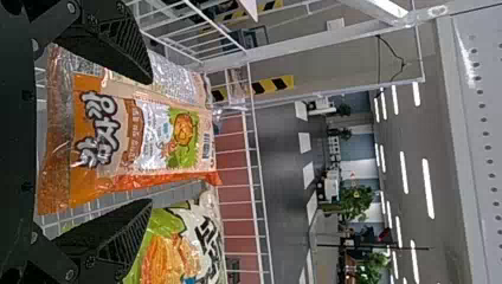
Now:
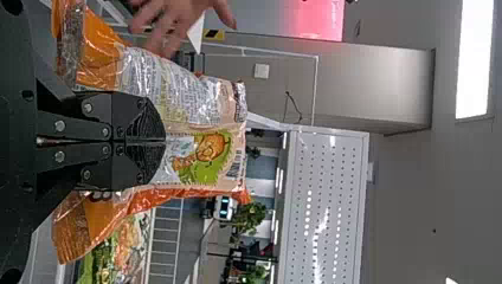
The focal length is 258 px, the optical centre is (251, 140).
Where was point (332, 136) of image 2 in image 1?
out of view
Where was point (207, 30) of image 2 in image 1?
[263, 4]
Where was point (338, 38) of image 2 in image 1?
out of view
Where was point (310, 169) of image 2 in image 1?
out of view
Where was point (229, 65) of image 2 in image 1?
[296, 34]
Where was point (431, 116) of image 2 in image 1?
out of view
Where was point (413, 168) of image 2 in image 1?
out of view
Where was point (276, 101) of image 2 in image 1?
[362, 57]
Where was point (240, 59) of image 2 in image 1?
[308, 21]
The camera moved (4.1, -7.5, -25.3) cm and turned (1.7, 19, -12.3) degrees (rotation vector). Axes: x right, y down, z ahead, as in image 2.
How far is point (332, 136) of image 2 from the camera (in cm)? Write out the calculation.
Match in image 1: out of view, so can't triangulate
Estimated depth ≈ 62.7 cm
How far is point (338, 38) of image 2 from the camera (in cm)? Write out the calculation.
Match in image 1: out of view, so can't triangulate
Estimated depth ≈ 241.1 cm
